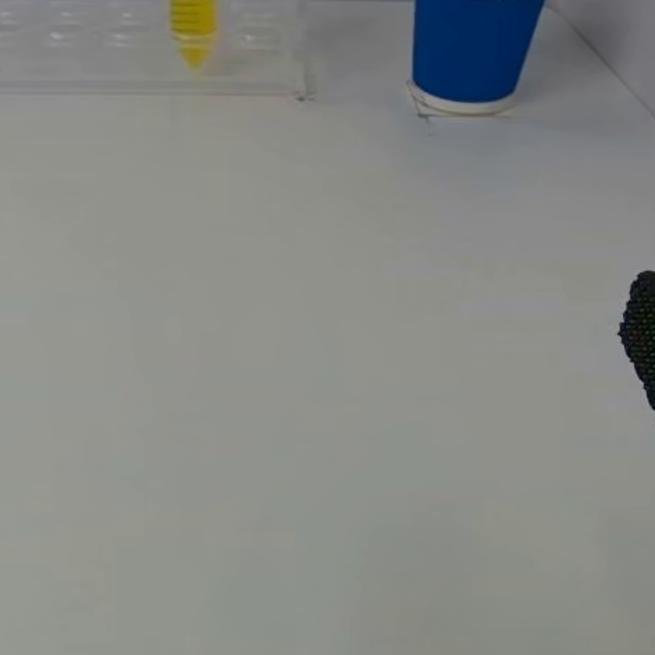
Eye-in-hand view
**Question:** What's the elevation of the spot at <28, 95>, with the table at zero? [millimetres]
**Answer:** It's 0 mm up.

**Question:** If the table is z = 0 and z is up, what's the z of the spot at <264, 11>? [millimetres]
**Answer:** Its height is 33 mm.

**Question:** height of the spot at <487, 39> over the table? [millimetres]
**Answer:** Its height is 46 mm.

